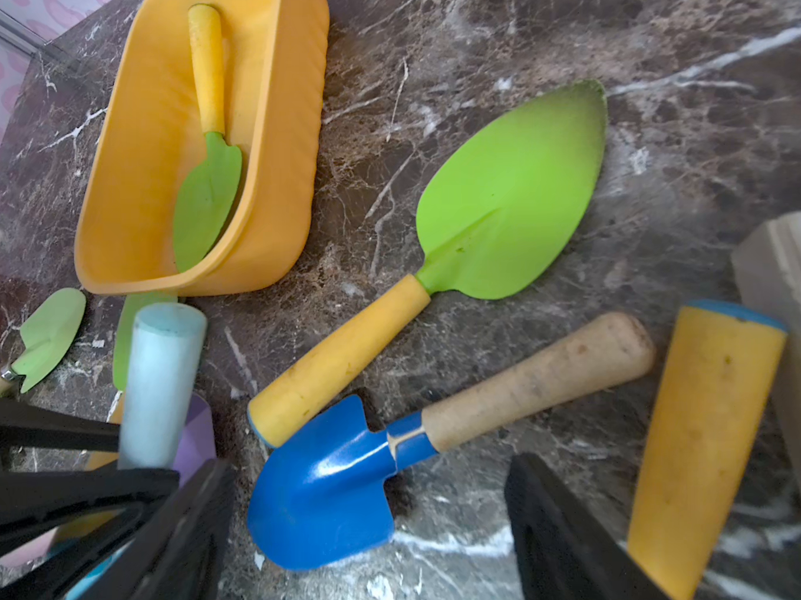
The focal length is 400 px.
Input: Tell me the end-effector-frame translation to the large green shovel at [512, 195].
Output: Estimate: 69 mm to the right, 29 mm up and 116 mm forward.
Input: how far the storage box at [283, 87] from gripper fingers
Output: Roughly 192 mm.
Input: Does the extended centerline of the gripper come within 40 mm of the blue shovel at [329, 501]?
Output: No
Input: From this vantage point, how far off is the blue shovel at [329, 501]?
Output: 190 mm, roughly.
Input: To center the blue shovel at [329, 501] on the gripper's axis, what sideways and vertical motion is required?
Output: To center the blue shovel at [329, 501] on the tool axis, the gripper moves 17 mm to the left and 96 mm down.
